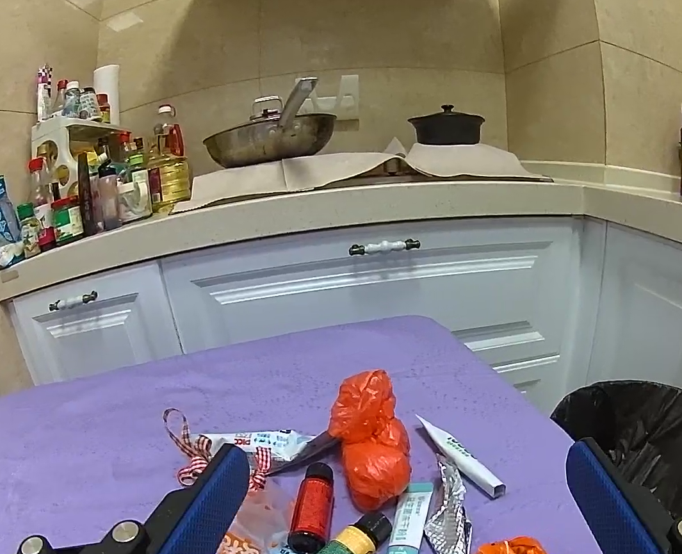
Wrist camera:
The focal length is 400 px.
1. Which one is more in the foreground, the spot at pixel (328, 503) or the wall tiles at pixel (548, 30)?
the spot at pixel (328, 503)
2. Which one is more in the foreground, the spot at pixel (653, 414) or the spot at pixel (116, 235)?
the spot at pixel (653, 414)
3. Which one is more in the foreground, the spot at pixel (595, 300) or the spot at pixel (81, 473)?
the spot at pixel (81, 473)
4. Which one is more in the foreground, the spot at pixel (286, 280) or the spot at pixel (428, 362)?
the spot at pixel (428, 362)
